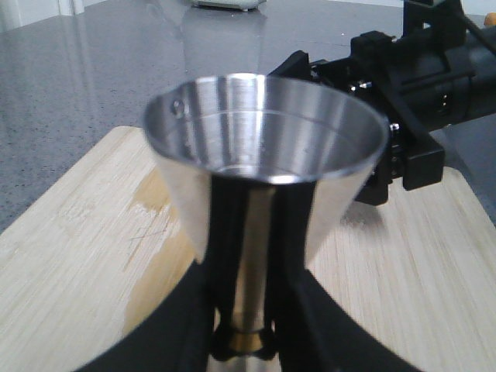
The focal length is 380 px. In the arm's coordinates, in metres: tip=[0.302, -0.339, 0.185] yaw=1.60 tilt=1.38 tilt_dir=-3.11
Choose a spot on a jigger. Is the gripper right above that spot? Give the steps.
Jigger: at (264, 158)
Spot straight below the gripper: (247, 279)
Offset right in the image ≈ 0.004 m
Offset up in the image ≈ 0.010 m
Image right, in the arm's axes = (cos(yaw), sin(yaw)) = (cos(1.60), sin(1.60)) = (-0.029, 1.000)
Image up, in the arm's axes = (-sin(yaw), cos(yaw)) = (-1.000, -0.029)
Move = offset right × image right + offset up × image up = 0.004 × (-0.029, 1.000) + 0.010 × (-1.000, -0.029) = (-0.010, 0.004) m
Goal = tip + move = (0.302, -0.339) + (-0.010, 0.004) = (0.292, -0.335) m
Distance to move = √((-0.010)² + 0.004²) = 0.011 m
Lined up (within 0.02 m)? 0.011 < 0.02, so yes
